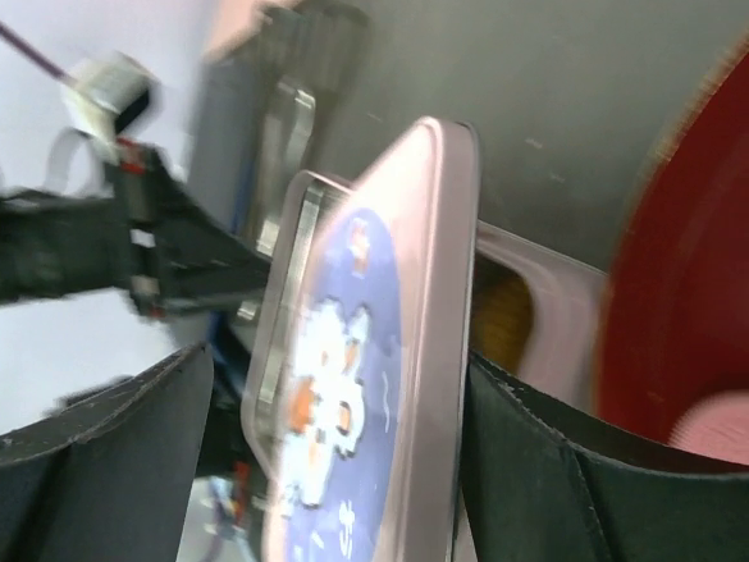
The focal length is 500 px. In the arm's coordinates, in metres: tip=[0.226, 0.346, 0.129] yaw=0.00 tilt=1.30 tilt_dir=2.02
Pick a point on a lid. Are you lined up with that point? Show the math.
Lid: pixel (352, 406)
Where the gripper would land, going straight down: (356, 352)
Error right in the picture ≈ -0.001 m
Error up in the picture ≈ -0.016 m
Picture right, in the arm's axes = (cos(yaw), sin(yaw)) = (cos(0.00), sin(0.00)) = (1.000, 0.000)
Picture up, in the arm's axes = (-sin(yaw), cos(yaw)) = (0.000, 1.000)
Move = error right × picture right + error up × picture up = -0.001 × (1.000, 0.000) + (-0.016) × (0.000, 1.000) = (-0.001, -0.016) m
Target = tip + move = (0.226, 0.346) + (-0.001, -0.016) = (0.225, 0.330) m
Distance to move = √((-0.001)² + (-0.016)²) = 0.016 m
Lined up (within 0.02 m)? 0.016 < 0.02, so yes
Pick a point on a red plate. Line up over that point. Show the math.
Red plate: pixel (674, 343)
Where the gripper would land, going straight down: (356, 352)
Error right in the picture ≈ 0.047 m
Error up in the picture ≈ 0.004 m
Picture right, in the arm's axes = (cos(yaw), sin(yaw)) = (cos(0.00), sin(0.00)) = (1.000, 0.000)
Picture up, in the arm's axes = (-sin(yaw), cos(yaw)) = (0.000, 1.000)
Move = error right × picture right + error up × picture up = 0.047 × (1.000, 0.000) + 0.004 × (0.000, 1.000) = (0.047, 0.004) m
Target = tip + move = (0.226, 0.346) + (0.047, 0.004) = (0.273, 0.350) m
Distance to move = √(0.047² + 0.004²) = 0.047 m
Lined up already (within 0.02 m)? 0.047 ≥ 0.02, so no
